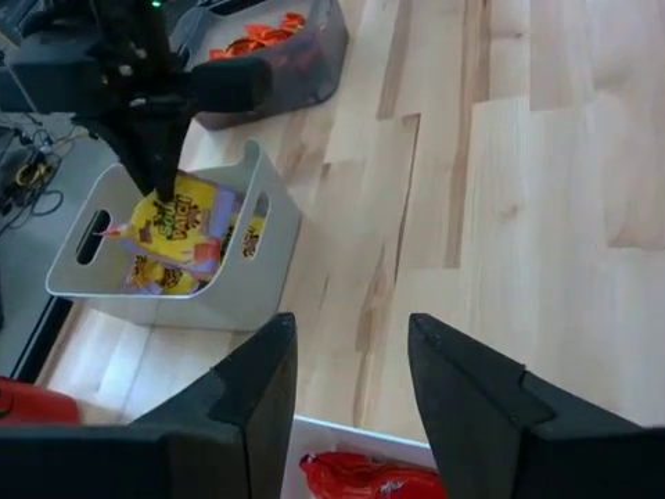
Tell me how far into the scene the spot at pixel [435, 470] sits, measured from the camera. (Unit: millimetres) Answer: The spot at pixel [435, 470] has a depth from the camera of 229 millimetres.
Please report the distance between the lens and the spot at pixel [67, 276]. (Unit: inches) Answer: The spot at pixel [67, 276] appears at a camera distance of 15.0 inches.
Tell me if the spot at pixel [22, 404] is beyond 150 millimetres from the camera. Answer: yes
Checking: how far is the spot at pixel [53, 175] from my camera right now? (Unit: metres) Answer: From the lens, the spot at pixel [53, 175] is about 2.627 metres away.
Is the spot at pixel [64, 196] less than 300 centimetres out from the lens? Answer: yes
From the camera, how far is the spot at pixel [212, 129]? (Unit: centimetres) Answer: Measured from the camera, the spot at pixel [212, 129] is 52.4 centimetres away.
